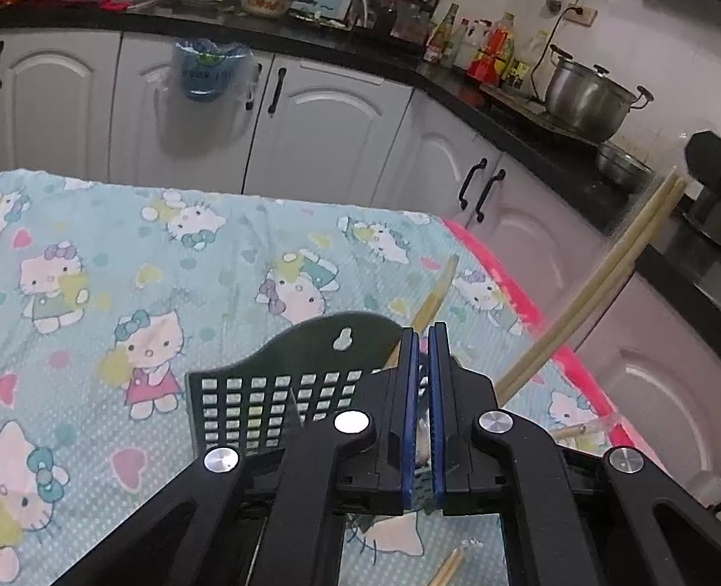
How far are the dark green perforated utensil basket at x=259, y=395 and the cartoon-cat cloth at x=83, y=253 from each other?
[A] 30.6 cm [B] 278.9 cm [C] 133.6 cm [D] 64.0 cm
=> [A] 30.6 cm
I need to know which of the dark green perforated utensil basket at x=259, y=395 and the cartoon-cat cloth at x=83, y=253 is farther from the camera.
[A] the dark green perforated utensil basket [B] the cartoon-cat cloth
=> [B] the cartoon-cat cloth
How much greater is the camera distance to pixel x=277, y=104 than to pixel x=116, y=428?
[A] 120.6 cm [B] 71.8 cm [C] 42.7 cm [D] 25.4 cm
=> [B] 71.8 cm
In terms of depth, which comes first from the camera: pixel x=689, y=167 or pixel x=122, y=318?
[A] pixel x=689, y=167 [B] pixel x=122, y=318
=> [A] pixel x=689, y=167
